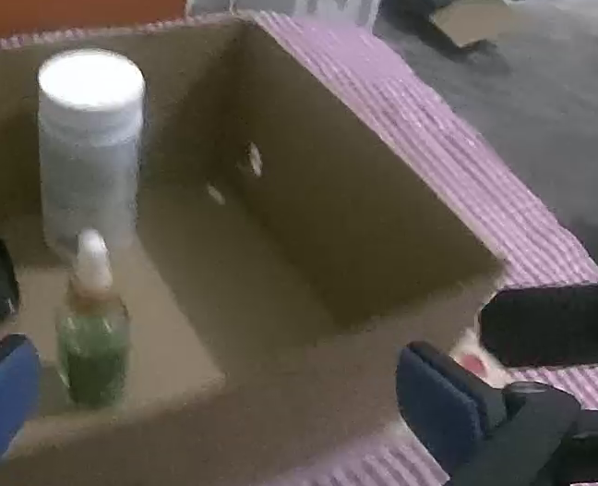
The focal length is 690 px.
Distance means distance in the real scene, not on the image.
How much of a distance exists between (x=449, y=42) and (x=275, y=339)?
160.7cm

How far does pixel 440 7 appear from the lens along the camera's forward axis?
5.800 feet

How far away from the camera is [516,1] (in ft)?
6.021

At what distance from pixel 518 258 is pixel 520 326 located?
0.329 meters

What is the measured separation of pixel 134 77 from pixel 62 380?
149 millimetres

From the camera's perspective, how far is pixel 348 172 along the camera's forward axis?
340mm

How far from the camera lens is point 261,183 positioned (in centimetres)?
41.0

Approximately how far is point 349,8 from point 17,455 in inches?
59.86

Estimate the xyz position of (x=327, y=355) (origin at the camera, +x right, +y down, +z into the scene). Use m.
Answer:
(0.010, 0.037, 0.226)

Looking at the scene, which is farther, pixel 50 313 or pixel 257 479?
pixel 50 313

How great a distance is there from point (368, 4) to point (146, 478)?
151.2 centimetres

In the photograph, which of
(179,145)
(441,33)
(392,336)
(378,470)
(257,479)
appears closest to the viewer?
(392,336)

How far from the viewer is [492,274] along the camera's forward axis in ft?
0.873

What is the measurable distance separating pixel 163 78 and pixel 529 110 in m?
1.451

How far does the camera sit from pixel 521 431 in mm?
92

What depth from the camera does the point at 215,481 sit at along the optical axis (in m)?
0.260

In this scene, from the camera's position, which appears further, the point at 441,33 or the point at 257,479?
the point at 441,33

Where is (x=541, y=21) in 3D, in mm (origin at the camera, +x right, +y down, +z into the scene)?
(822, -714, 2124)

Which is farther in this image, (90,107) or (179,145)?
(179,145)

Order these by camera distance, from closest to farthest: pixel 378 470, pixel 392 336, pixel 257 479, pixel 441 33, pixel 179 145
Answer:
pixel 392 336, pixel 257 479, pixel 378 470, pixel 179 145, pixel 441 33

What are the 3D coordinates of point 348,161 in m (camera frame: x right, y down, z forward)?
(0.024, -0.040, 0.338)

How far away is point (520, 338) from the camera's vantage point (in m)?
0.140

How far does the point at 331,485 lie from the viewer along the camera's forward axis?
1.001 ft
